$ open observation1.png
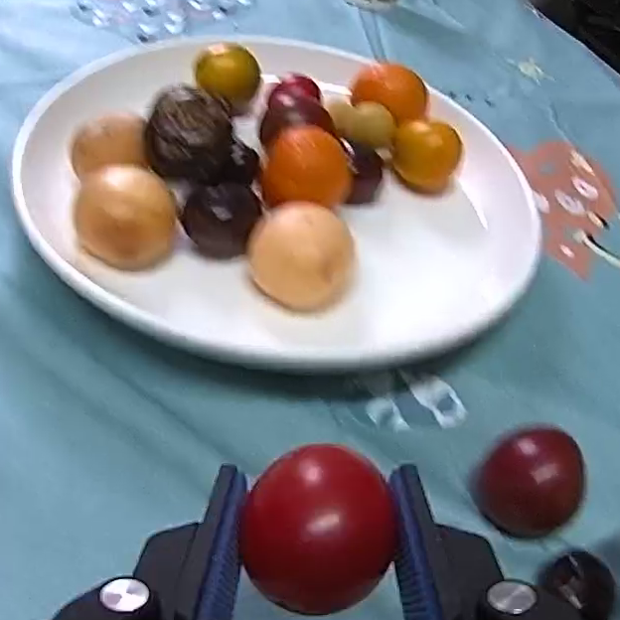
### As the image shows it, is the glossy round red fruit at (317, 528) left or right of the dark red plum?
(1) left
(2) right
1

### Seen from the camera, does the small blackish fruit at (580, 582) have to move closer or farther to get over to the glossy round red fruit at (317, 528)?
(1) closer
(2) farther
1

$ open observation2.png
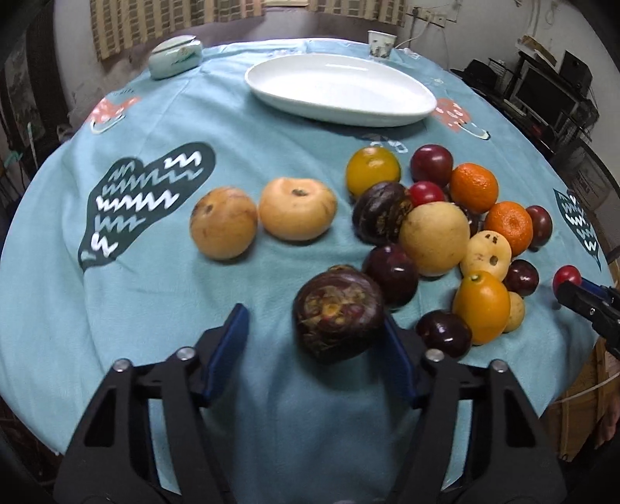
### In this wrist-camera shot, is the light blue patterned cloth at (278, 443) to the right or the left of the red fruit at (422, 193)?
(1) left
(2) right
1

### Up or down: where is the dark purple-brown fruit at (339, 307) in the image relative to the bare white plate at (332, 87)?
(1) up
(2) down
2

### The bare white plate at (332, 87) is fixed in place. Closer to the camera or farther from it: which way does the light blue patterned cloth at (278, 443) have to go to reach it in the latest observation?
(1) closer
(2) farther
2

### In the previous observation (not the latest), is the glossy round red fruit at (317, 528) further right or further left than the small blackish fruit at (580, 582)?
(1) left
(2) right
1

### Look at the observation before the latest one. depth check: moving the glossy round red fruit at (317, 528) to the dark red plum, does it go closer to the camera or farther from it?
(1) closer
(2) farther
2

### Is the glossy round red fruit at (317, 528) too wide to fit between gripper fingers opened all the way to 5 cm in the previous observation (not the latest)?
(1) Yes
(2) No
2

